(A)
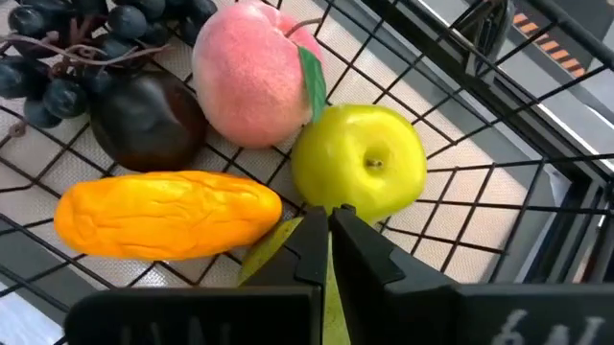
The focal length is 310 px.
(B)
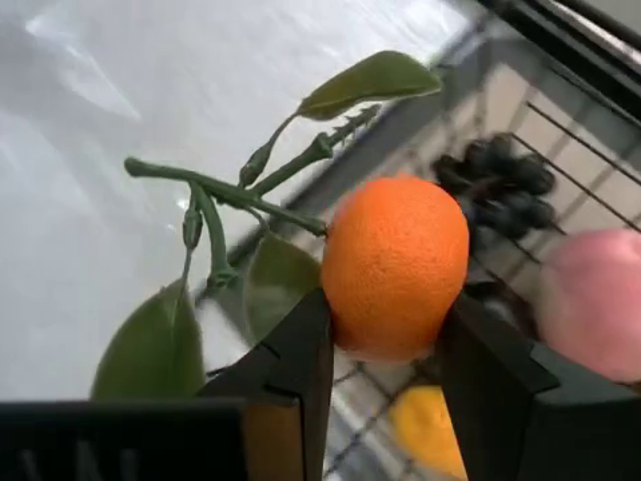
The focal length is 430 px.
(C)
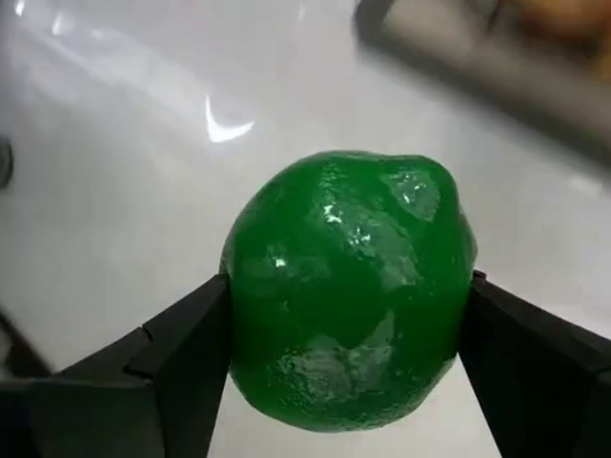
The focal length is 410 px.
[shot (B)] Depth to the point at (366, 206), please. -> I'd say 95 millimetres.
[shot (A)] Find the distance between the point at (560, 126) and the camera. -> Roughly 250 millimetres.
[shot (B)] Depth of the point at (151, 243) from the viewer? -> The depth is 334 millimetres.
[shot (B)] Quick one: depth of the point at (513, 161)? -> Around 233 millimetres.
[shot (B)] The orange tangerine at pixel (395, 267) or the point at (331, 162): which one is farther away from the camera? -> The point at (331, 162), I'd say.
